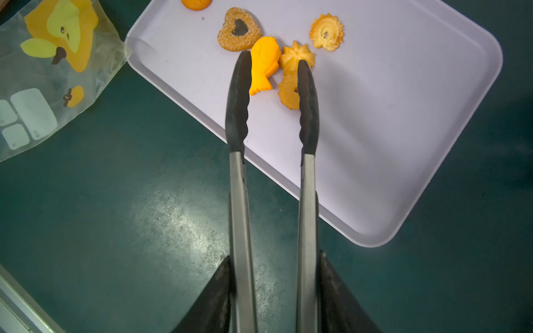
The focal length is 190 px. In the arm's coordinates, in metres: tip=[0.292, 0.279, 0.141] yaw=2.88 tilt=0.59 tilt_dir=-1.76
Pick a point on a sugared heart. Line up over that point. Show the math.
Sugared heart: pixel (239, 29)
Where the gripper would land: (279, 222)
Gap right in the image ≈ -0.049 m
Gap up in the image ≈ 0.218 m
Image right, in the arm's axes = (cos(yaw), sin(yaw)) = (cos(2.88), sin(2.88)) = (-0.966, 0.259)
Image up, in the arm's axes = (-sin(yaw), cos(yaw)) = (-0.259, -0.966)
Move = gap right * image right + gap up * image up = -0.049 * (-0.966, 0.259) + 0.218 * (-0.259, -0.966) = (-0.009, -0.223) m
Target = tip + move = (0.292, 0.279) + (-0.009, -0.223) = (0.283, 0.056) m
Distance to move = sqrt((-0.009)^2 + (-0.223)^2) = 0.223 m
Already lined up (within 0.02 m)? 0.223 >= 0.02, so no
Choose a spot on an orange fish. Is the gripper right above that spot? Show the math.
Orange fish: pixel (263, 65)
Where the gripper would land: (279, 222)
Gap right in the image ≈ -0.017 m
Gap up in the image ≈ 0.168 m
Image right, in the arm's axes = (cos(yaw), sin(yaw)) = (cos(2.88), sin(2.88)) = (-0.966, 0.259)
Image up, in the arm's axes = (-sin(yaw), cos(yaw)) = (-0.259, -0.966)
Move = gap right * image right + gap up * image up = -0.017 * (-0.966, 0.259) + 0.168 * (-0.259, -0.966) = (-0.027, -0.167) m
Target = tip + move = (0.292, 0.279) + (-0.027, -0.167) = (0.265, 0.112) m
Distance to move = sqrt((-0.027)^2 + (-0.167)^2) = 0.169 m
Lined up (within 0.02 m)? 0.169 >= 0.02, so no
